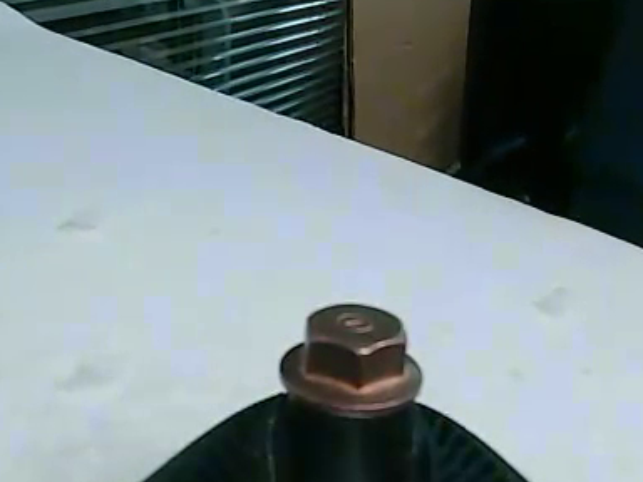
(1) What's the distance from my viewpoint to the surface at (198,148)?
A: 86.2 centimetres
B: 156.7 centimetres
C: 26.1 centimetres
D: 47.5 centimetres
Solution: D
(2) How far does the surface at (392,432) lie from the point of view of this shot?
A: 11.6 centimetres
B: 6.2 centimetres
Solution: A
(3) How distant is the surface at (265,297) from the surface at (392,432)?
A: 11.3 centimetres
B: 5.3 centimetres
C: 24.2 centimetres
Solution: C
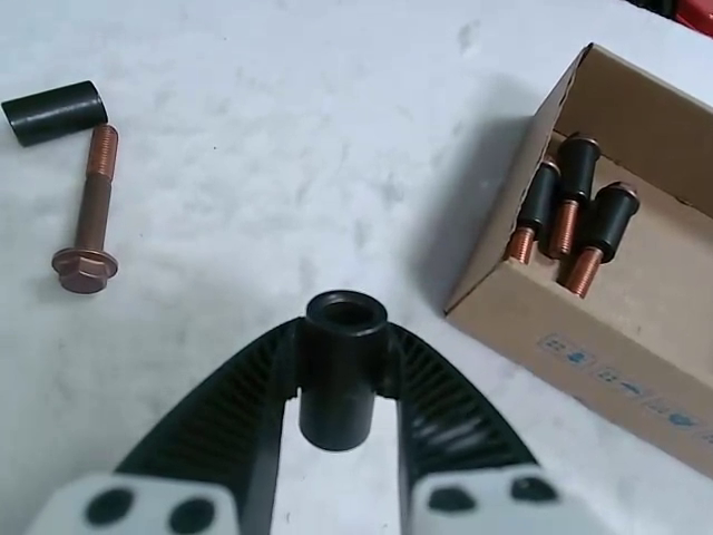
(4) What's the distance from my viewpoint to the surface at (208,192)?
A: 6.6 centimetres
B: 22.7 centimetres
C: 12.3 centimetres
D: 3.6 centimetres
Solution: B
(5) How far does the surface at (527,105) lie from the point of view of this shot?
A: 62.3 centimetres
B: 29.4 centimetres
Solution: B
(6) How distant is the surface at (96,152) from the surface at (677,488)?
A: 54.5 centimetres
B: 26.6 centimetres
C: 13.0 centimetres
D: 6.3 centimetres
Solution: B
